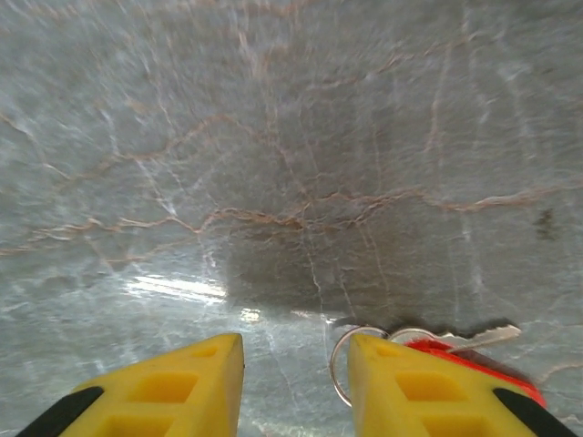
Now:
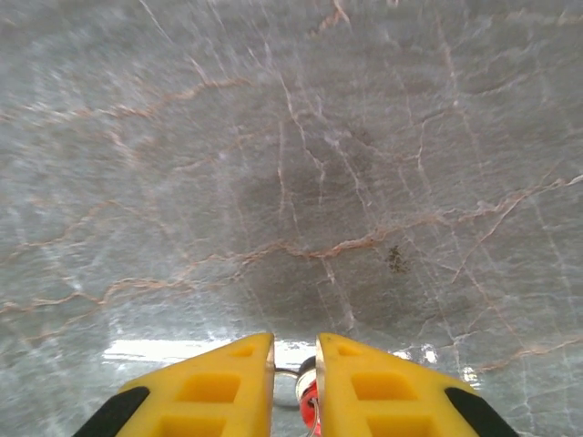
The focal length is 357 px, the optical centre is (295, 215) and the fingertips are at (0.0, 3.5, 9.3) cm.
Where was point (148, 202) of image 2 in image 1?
[270, 123]
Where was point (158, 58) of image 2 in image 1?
out of view
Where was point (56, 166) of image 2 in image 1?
[164, 66]
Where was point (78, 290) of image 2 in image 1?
[172, 215]
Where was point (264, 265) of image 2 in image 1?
[393, 212]
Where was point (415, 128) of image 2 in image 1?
out of view
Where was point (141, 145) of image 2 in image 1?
[272, 51]
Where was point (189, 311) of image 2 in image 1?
[297, 253]
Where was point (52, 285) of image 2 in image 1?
[143, 205]
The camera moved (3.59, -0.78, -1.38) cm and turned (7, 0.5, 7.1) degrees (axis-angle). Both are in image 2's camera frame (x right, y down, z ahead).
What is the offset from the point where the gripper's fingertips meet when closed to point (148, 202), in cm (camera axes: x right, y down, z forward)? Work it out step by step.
Match in image 1: (270, 123)
Lens distortion: small
Corrected for the turn = (270, 123) rotated by (-7, -0.5, -7.1) degrees = (259, 172)
Shift in x = 259 - 148 = 111 px
Pixels from centre = 259 - 295 = -36 px
Depth = (focal length * move right - pixels from centre * move ahead) / shift = (357 * 3.59 - (-36) * (-1.38)) / 111 = (1281.63 - 49.68) / 111 = 1231.95 / 111 = 11.1 cm
Right of the camera = (x - centre x) * depth / focal length = (148 - 295) * 11.1 / 357 = -4.6 cm
Down from the camera = (y - centre y) * depth / focal length = (202 - 215) * 11.1 / 357 = -0.4 cm
From the fingertips = (right, down, depth) - fingertips = (-4.6, -0.4, 11.1) - (0.0, 3.5, 9.3) = (-4.6, -3.9, 1.8) cm
Would closing now pinch that exact spot? no
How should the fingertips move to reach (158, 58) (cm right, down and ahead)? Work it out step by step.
Match in image 1: out of view, so can't triangulate
Estimated depth: about 10.4 cm
Right of the camera = (x - centre x) * depth / focal length = (158 - 295) * 10.4 / 357 = -4.0 cm
Down from the camera = (y - centre y) * depth / focal length = (58 - 215) * 10.4 / 357 = -4.6 cm
From the fingertips = (right, down, depth) - fingertips = (-4.0, -4.6, 10.4) - (0.0, 3.5, 9.3) = (-4.0, -8.1, 1.1) cm
Would closing now pinch that exact spot? no
